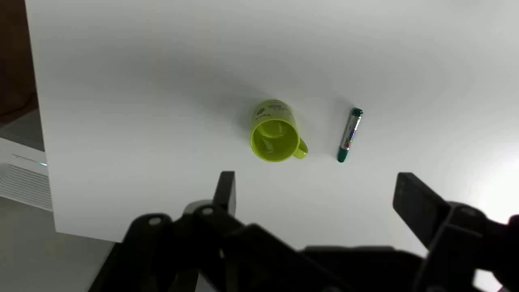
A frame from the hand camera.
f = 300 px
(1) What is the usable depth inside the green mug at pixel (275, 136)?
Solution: 9 centimeters
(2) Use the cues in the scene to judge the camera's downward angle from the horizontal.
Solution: 61 deg
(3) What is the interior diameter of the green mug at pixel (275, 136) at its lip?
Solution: 8 centimeters
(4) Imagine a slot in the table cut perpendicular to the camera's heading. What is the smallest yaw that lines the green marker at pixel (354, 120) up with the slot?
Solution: 79 deg
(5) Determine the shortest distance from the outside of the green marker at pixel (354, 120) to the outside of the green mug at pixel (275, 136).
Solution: 8 centimeters
